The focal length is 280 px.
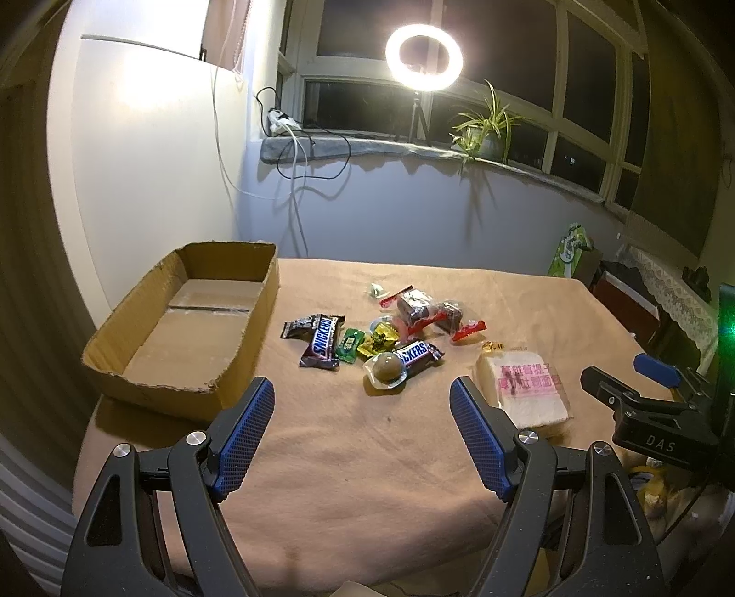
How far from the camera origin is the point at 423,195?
0.792m

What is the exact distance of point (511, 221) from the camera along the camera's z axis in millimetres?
840

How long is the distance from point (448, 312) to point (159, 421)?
1.132ft

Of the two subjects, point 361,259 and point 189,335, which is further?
point 361,259

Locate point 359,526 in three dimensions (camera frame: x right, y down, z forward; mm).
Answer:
(-3, 158, 159)

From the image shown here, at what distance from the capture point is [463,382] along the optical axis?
0.338ft

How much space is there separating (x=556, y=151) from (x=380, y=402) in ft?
6.398

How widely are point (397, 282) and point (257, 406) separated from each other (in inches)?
14.42

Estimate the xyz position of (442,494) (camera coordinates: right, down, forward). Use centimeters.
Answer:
(6.3, 14.8, 18.2)

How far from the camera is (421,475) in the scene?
0.196 metres

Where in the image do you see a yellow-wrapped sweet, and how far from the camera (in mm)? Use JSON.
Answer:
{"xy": [379, 342], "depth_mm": 303}

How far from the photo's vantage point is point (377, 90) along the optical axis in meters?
1.154

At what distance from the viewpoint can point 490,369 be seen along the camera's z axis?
0.254 meters

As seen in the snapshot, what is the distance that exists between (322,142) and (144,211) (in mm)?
538

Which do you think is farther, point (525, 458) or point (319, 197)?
point (319, 197)

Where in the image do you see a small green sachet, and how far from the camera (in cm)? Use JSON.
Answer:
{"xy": [351, 345], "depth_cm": 30.6}

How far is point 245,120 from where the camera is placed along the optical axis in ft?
2.004

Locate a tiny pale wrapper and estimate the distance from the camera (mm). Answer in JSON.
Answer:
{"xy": [377, 289], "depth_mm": 400}

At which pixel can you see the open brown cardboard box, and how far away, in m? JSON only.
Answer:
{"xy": [184, 331], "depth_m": 0.300}

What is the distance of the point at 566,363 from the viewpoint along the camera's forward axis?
30.4 cm

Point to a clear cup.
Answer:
[385,371]

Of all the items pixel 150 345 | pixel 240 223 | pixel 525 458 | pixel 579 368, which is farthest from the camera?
pixel 240 223
